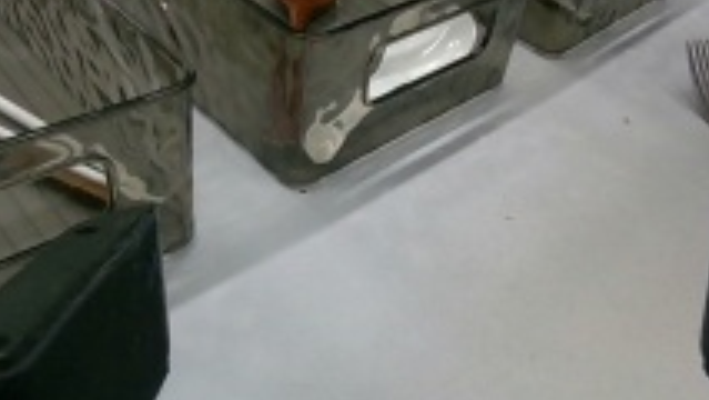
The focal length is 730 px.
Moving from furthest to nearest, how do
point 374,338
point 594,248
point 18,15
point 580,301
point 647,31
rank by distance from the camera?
point 647,31
point 18,15
point 594,248
point 580,301
point 374,338

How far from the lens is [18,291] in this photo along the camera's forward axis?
0.07m

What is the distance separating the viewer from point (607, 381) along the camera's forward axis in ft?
0.85

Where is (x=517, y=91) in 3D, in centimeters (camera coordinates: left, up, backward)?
(-8.9, 5.9, -38.9)

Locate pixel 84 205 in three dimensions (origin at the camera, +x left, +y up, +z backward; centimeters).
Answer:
(10.7, -0.2, -29.1)

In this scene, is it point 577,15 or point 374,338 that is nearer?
point 374,338

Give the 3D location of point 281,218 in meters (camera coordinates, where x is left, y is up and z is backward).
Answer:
(0.030, -0.008, -0.301)

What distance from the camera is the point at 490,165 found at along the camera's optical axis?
0.34 metres

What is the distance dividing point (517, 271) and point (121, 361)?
0.23m

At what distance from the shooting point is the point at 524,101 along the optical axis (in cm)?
38.3

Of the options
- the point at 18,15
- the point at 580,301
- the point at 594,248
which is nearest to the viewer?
the point at 580,301

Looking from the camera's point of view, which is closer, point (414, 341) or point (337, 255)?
point (414, 341)

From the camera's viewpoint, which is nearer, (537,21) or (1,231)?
(1,231)

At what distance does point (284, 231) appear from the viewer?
0.30 m

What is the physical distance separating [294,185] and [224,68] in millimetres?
58

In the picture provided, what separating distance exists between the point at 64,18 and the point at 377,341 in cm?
18.9

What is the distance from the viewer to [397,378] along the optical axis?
0.25 m

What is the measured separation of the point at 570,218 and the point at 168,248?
173 millimetres

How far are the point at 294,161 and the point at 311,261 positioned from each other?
0.147 ft

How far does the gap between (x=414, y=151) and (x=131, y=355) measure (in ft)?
0.87

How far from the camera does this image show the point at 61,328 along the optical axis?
0.224 feet

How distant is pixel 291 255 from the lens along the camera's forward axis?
0.29 meters

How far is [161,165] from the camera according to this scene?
249 mm
